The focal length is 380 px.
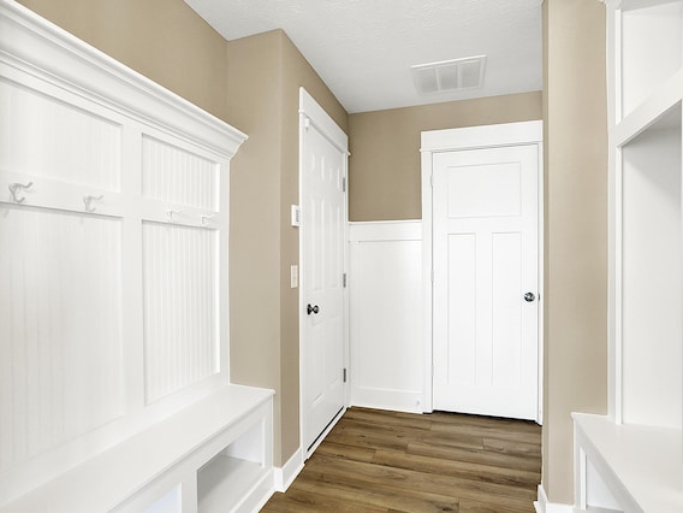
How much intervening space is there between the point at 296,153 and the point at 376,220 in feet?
4.00

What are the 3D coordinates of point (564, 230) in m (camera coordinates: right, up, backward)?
(1.02, 0.12, -1.81)

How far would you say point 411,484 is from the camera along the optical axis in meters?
2.12

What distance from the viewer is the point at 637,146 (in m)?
1.66

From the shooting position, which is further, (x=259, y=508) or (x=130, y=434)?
(x=259, y=508)

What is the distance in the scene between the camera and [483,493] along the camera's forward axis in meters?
2.05

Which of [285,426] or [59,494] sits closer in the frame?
[59,494]

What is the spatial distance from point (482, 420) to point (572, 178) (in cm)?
202

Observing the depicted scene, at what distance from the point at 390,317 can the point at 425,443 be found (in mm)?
997

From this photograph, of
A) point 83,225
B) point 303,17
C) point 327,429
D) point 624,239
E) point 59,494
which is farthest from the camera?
point 327,429

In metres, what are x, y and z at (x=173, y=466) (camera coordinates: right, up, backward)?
(-0.60, -0.74, -1.33)

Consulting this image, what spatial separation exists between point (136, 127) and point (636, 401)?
2.36 meters

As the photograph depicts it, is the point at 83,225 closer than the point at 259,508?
Yes

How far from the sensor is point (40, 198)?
117 centimetres

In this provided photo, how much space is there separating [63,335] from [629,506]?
1.90m

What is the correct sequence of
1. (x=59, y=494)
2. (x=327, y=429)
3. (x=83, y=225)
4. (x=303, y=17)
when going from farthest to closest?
(x=327, y=429)
(x=303, y=17)
(x=83, y=225)
(x=59, y=494)

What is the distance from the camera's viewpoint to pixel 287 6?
76.1 inches

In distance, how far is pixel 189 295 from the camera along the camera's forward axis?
6.12 ft

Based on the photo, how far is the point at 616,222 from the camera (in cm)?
169

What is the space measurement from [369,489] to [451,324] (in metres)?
1.48

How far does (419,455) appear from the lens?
2.44 m

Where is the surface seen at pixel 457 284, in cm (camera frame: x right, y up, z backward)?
(93, -23, -314)

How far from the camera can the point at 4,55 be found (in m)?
1.06
